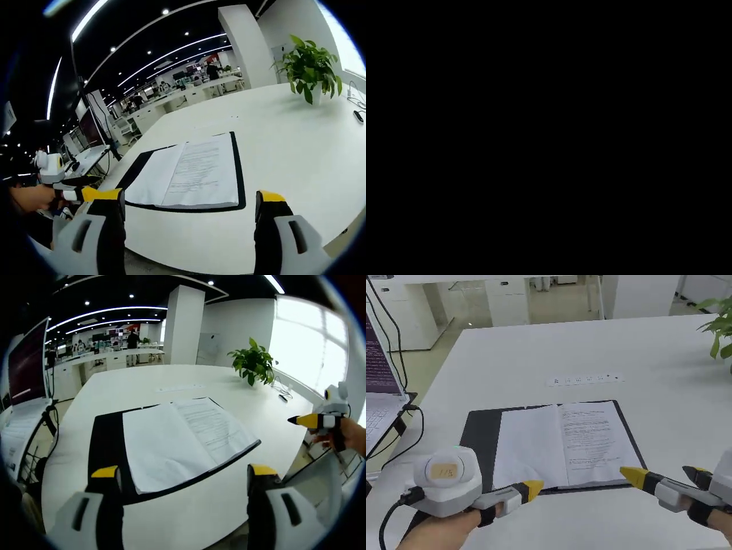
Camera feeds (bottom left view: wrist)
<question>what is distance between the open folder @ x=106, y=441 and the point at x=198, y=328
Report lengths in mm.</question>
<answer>3168 millimeters</answer>
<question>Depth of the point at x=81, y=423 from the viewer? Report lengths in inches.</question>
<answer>12.3 inches</answer>
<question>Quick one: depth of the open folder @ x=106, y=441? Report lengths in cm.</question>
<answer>27.5 centimeters</answer>
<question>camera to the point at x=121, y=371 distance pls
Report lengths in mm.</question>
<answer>853 millimeters</answer>
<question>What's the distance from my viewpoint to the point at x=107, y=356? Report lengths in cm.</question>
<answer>176.2 centimeters</answer>
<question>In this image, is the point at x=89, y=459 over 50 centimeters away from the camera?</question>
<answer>No</answer>
